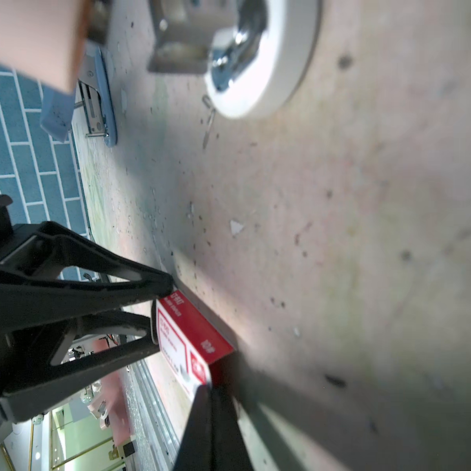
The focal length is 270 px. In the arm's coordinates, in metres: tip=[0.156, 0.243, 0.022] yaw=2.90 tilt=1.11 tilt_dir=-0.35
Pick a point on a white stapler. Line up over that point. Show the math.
White stapler: pixel (96, 102)
Spot straight below the gripper: (233, 385)
Error right in the picture ≈ -0.161 m
Error up in the picture ≈ 0.102 m
Picture right, in the arm's axes = (cos(yaw), sin(yaw)) = (cos(2.90), sin(2.90)) = (-0.971, 0.239)
Picture up, in the arm's axes = (-sin(yaw), cos(yaw)) = (-0.239, -0.971)
Move = error right × picture right + error up × picture up = -0.161 × (-0.971, 0.239) + 0.102 × (-0.239, -0.971) = (0.132, -0.138) m
New position = tip + move = (0.156, 0.243) + (0.132, -0.138) = (0.288, 0.105) m
Distance to move = √(0.132² + (-0.138)²) = 0.191 m
Lined up to begin with (within 0.02 m)? 0.191 ≥ 0.02, so no
